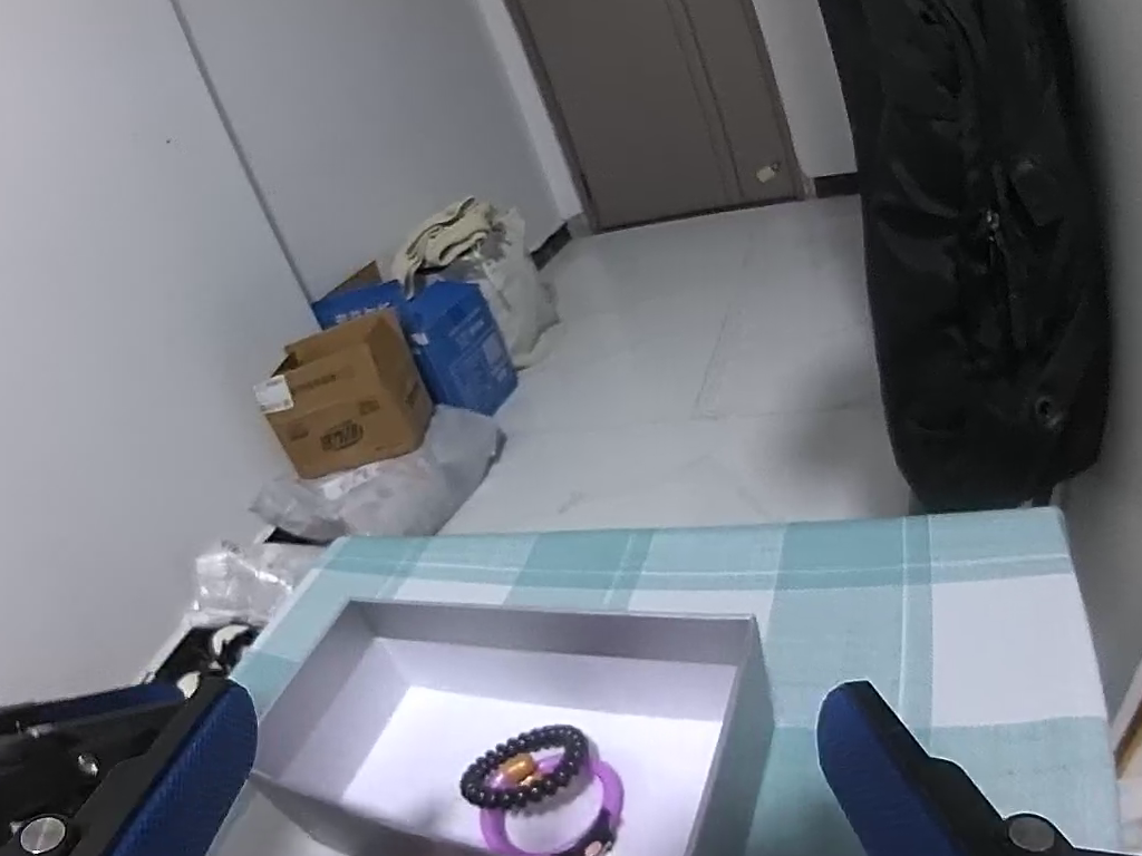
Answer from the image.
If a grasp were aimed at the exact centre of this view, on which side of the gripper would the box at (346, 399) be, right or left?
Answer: left
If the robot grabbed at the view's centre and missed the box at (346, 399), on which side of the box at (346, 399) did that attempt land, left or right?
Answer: right
